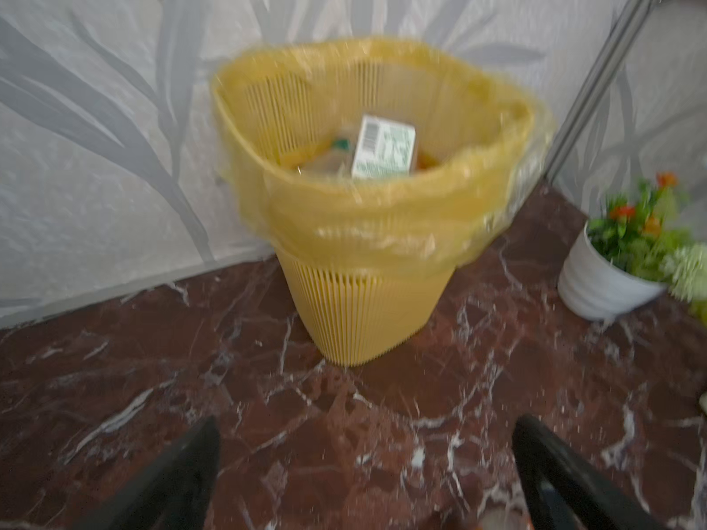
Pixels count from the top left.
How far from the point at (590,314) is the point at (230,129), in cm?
Approximately 55.2 centimetres.
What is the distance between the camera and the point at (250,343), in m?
Approximately 0.443 metres.
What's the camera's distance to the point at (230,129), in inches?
Approximately 8.6 inches.
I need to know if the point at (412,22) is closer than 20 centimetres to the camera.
Nope.
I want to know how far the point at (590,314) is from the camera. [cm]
Approximately 45.9 centimetres.
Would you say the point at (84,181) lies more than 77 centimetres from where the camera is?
Nope.
